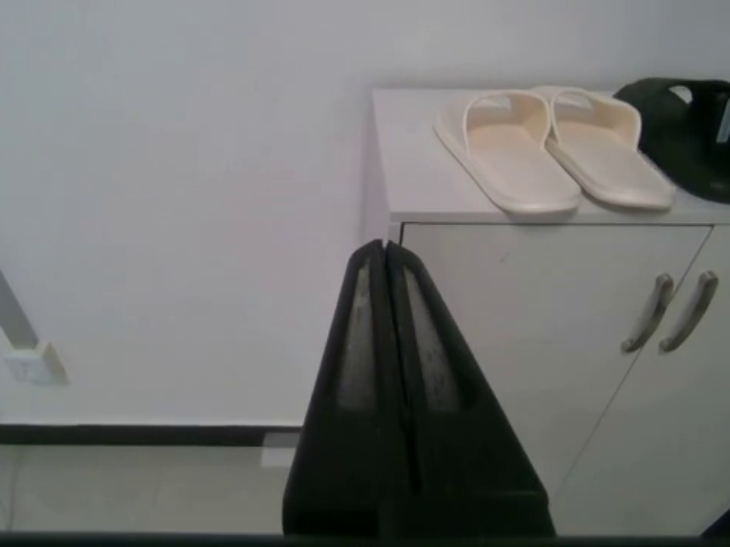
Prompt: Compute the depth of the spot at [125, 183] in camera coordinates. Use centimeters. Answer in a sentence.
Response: Along the camera's viewing axis, the spot at [125, 183] is 60.3 cm out.

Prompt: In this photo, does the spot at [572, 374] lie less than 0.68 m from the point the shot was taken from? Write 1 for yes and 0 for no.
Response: 1

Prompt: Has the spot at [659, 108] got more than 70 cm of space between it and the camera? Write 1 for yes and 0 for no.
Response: 0

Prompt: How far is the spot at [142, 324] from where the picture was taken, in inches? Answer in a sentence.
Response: The spot at [142, 324] has a depth from the camera of 29.5 in.

